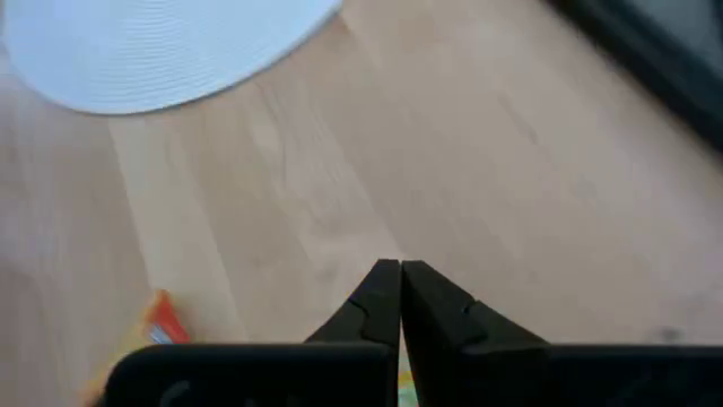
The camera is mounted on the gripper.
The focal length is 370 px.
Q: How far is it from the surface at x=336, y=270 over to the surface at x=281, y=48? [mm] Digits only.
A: 163
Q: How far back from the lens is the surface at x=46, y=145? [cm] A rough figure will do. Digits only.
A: 28
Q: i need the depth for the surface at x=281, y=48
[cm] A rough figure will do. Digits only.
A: 26
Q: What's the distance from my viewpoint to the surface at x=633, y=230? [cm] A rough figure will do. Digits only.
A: 17
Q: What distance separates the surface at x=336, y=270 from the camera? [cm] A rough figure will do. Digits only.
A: 19
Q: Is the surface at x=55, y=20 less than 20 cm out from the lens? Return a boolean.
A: False
